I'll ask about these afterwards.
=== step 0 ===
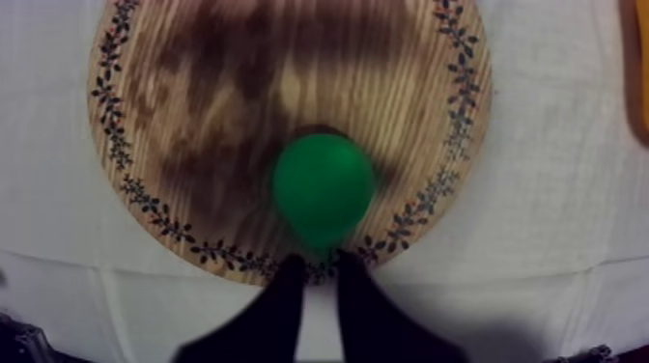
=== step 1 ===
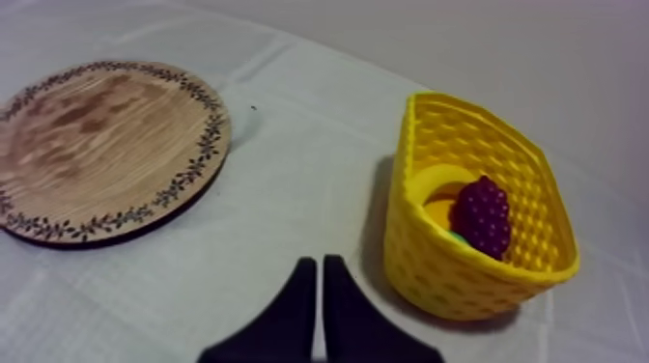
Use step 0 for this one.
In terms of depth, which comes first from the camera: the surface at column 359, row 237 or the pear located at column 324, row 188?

the pear located at column 324, row 188

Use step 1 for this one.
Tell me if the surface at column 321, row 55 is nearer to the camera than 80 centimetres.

yep

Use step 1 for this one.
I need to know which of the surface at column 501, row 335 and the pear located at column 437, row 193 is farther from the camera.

the pear located at column 437, row 193

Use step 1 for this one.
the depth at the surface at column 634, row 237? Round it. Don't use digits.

fifty-one centimetres

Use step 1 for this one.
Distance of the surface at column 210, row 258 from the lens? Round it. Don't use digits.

twenty-nine centimetres

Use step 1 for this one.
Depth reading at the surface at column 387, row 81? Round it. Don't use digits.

sixty centimetres

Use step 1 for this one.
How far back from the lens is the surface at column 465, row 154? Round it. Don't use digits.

forty-three centimetres

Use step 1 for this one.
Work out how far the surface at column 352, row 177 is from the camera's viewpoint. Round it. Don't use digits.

forty-one centimetres

